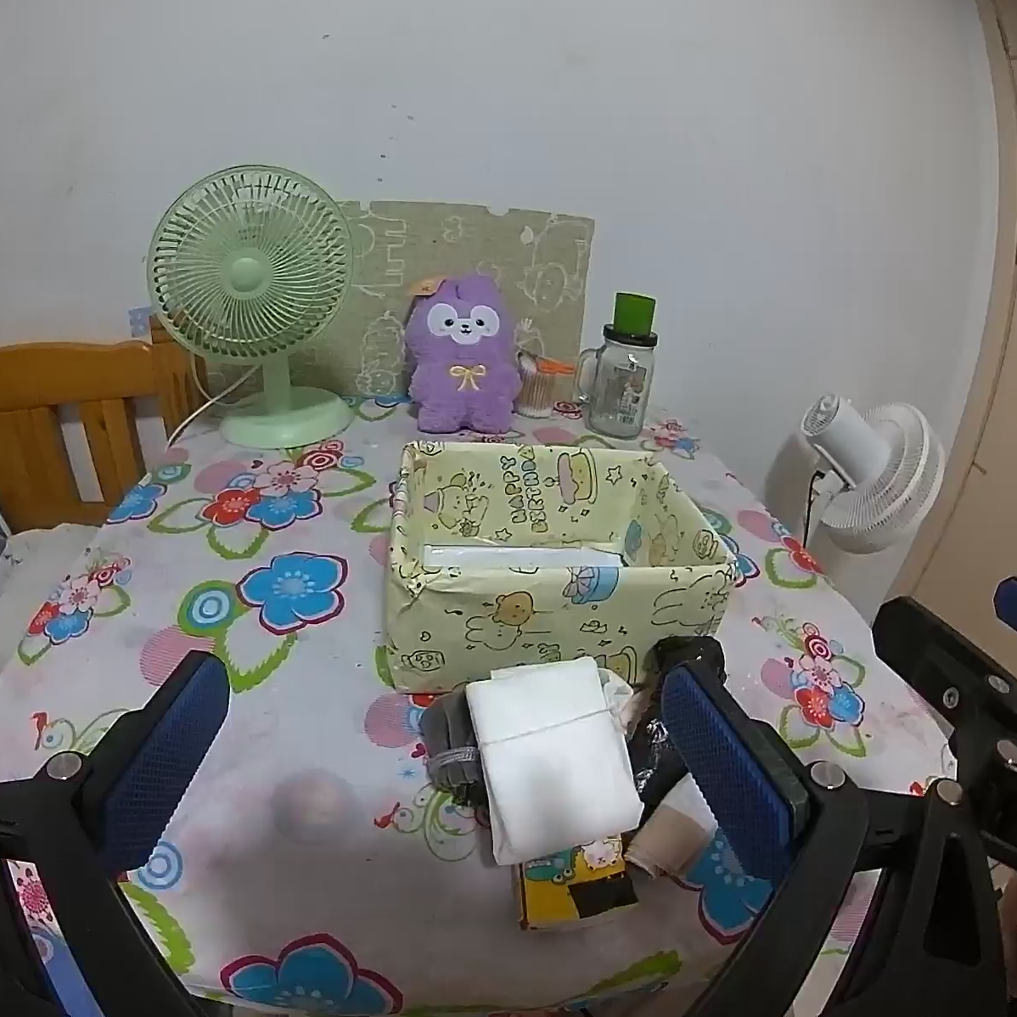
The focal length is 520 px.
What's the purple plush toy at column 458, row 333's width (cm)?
12.7 centimeters
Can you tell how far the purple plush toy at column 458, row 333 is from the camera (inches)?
24.8 inches
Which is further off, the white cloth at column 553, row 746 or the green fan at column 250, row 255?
The green fan
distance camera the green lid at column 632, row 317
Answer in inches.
23.5 inches
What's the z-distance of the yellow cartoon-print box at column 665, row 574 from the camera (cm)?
26.0 centimeters
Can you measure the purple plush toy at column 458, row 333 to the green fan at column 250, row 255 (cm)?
28.1 centimeters
